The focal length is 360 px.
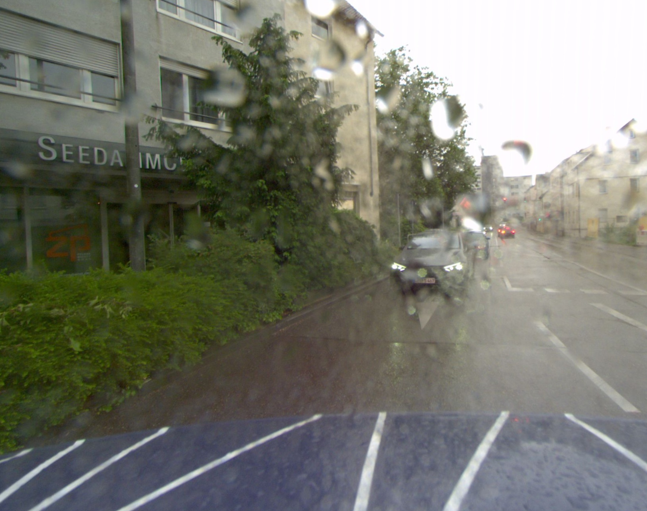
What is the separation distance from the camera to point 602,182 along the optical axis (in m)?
32.0

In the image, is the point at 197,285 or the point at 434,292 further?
the point at 434,292

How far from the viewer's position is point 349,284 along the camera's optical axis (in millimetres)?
8841

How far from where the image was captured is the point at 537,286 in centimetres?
955

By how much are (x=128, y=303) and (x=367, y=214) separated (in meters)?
14.3

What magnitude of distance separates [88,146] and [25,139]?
3.10 ft

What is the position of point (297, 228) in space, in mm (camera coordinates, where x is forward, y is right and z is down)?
(7230, -418, -553)

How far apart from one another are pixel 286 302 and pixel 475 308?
13.0ft

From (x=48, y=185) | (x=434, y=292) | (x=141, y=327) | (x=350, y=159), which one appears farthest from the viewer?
(x=350, y=159)

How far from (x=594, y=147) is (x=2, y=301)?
172 feet

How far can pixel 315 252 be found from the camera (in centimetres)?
744

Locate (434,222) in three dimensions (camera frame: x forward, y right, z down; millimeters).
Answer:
(37496, 12263, -3529)

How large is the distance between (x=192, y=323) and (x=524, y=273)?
1168cm

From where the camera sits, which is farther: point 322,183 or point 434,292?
point 434,292

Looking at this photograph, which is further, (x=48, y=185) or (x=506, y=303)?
(x=48, y=185)

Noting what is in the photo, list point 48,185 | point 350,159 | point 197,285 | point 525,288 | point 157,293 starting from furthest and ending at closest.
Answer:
point 350,159 > point 48,185 > point 525,288 > point 197,285 > point 157,293

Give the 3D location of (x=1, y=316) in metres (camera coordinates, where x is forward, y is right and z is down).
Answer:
(3.70, -2.69, 0.50)

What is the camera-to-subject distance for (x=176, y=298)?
4753mm

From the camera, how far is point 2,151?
7.70 m

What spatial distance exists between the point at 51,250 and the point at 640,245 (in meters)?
28.5

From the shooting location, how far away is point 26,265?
10.4 meters

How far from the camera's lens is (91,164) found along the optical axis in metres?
8.27

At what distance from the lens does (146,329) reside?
4.11 meters
